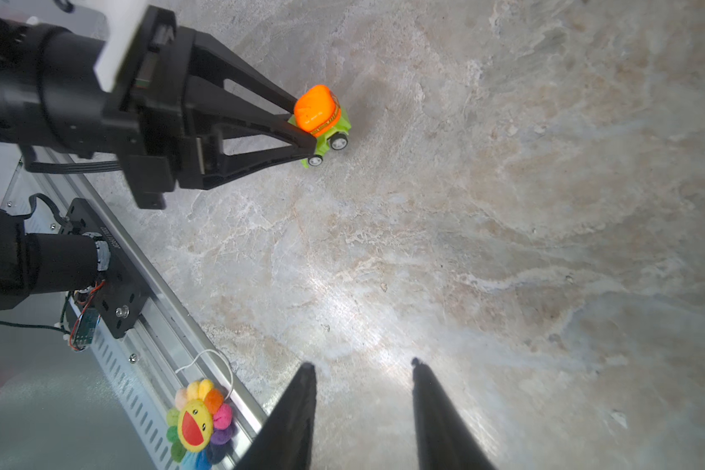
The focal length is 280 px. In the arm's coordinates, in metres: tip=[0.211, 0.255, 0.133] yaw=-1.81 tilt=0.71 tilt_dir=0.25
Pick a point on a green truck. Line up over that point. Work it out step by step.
Green truck: pixel (320, 106)
Where the gripper would land: (424, 314)
Error right in the image: about -0.050 m
Error up in the image: about 0.129 m
Image right, in the arm's axes = (cos(yaw), sin(yaw)) = (cos(-1.81), sin(-1.81)) = (-0.237, -0.972)
Image up, in the arm's axes = (-sin(yaw), cos(yaw)) = (0.972, -0.237)
Move = error right * image right + error up * image up = -0.050 * (-0.237, -0.972) + 0.129 * (0.972, -0.237) = (0.137, 0.018) m
Target = tip + move = (0.211, 0.255) + (0.137, 0.018) = (0.348, 0.273) m
Distance to move = sqrt(0.137^2 + 0.018^2) = 0.138 m
Lined up before moving (within 0.02 m)? 0.138 >= 0.02, so no
